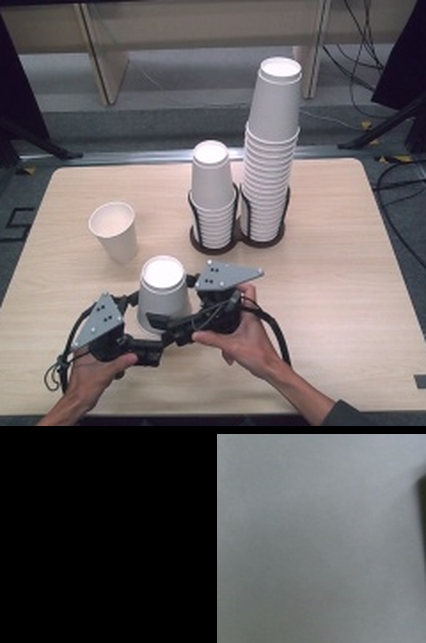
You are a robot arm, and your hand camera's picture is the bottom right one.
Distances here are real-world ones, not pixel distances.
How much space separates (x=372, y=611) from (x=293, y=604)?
1.5 cm

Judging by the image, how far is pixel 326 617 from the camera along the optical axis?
0.056 meters

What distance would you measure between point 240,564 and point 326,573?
0.016 metres

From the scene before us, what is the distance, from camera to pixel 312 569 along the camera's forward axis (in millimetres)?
55

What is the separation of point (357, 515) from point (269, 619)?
0.025 metres

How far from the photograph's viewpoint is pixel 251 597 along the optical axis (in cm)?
5.6

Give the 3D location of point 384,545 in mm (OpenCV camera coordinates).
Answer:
(11, 1, 56)

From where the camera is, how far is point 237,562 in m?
0.056

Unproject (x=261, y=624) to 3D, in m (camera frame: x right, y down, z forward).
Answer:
(-0.012, 0.017, 0.056)

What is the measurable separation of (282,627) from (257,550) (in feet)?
0.052

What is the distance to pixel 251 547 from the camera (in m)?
0.055

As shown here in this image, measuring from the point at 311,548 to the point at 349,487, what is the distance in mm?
13

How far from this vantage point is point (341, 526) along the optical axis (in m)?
0.053

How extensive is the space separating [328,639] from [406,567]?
0.020 metres

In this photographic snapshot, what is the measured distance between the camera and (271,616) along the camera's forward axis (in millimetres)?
56

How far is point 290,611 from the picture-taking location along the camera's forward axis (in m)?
0.056

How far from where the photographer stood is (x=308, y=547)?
0.054 metres

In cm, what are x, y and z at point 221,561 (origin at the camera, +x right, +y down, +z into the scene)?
(-2.0, 0.4, 5.7)
